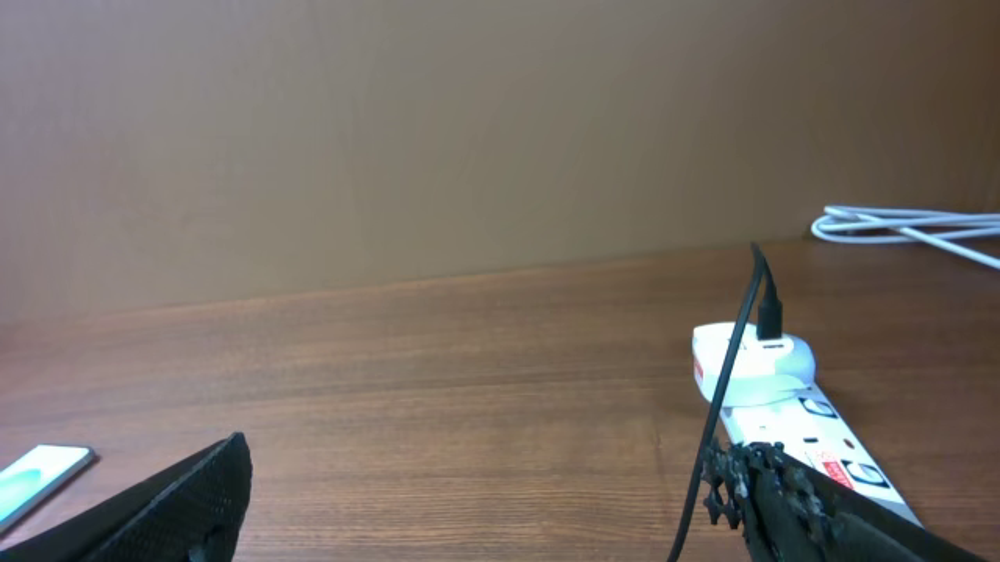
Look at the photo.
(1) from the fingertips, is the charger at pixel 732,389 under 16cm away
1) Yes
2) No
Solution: 2) No
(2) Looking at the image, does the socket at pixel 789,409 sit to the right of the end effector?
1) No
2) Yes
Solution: 2) Yes
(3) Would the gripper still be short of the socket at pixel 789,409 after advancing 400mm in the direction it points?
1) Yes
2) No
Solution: 2) No
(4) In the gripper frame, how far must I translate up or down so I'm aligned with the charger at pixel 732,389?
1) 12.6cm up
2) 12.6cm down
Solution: 2) 12.6cm down
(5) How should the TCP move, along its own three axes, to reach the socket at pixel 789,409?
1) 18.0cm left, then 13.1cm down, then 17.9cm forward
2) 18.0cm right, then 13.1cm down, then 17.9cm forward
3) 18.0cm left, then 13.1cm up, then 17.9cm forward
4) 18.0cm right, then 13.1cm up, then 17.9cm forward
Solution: 2) 18.0cm right, then 13.1cm down, then 17.9cm forward
